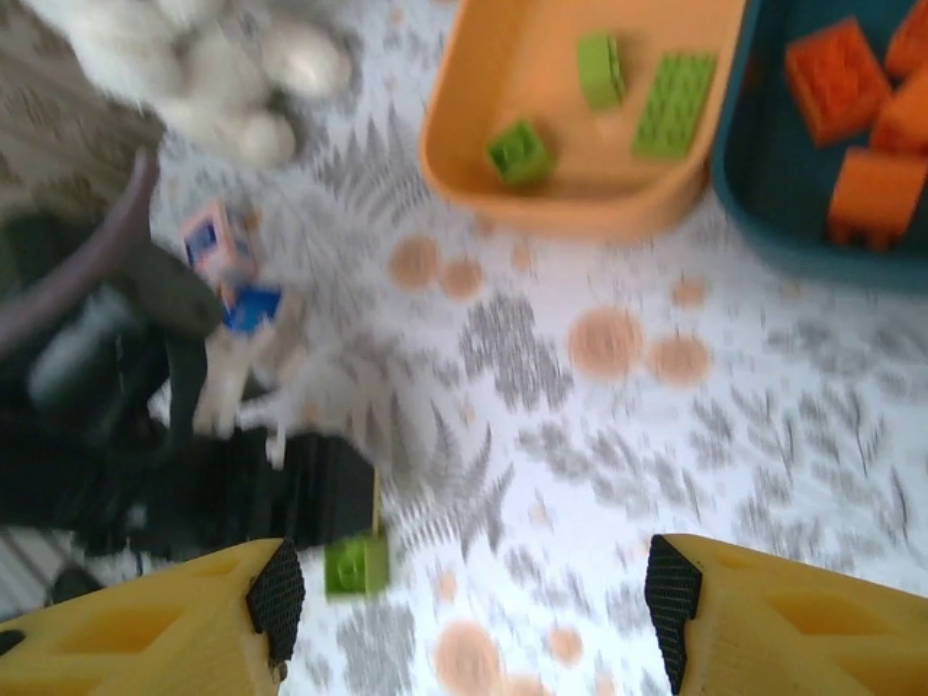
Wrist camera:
> Seen from the camera, does reaching the long green brick at pixel column 674, row 105 from its left put the hand between the small red plastic brick at pixel column 838, row 86 and the long green brick at pixel column 674, row 105?
no
> Hit the small red plastic brick at pixel column 838, row 86 from its right side, as seen in the image: would it move toward the picture's middle?
yes
> If this photo were rotated a quarter turn clockwise, which part would the long green brick at pixel column 674, row 105 end up in, bottom or top?
bottom
